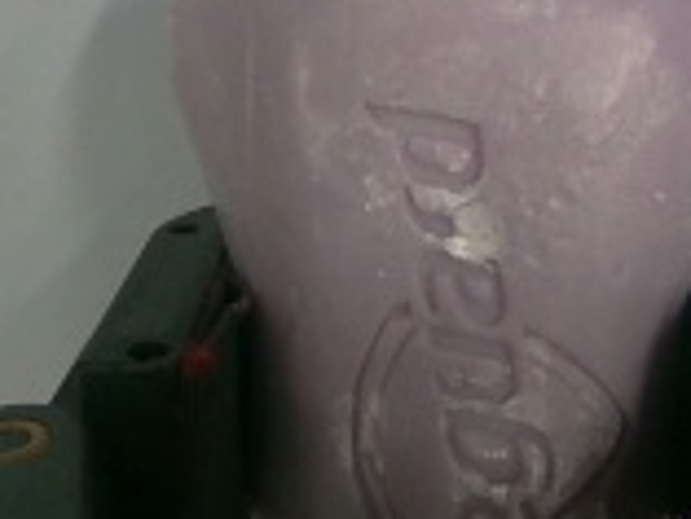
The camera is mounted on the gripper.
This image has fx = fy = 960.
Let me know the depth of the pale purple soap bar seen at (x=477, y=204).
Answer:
74 millimeters.
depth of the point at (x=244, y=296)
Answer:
84 millimeters.
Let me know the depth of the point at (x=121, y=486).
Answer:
74 millimeters.
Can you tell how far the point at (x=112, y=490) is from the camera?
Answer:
74 millimeters.
